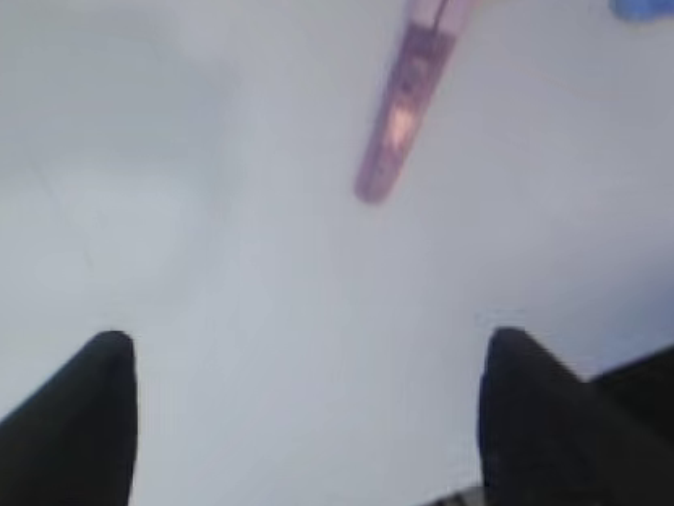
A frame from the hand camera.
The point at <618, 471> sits 3.3 inches from the camera.
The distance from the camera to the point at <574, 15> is 11.2 inches.
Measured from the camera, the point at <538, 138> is 11.6 inches away.
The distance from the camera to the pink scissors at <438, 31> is 11.1 inches.
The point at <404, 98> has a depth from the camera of 11.3 inches.
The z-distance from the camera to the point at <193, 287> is 12.1 inches.
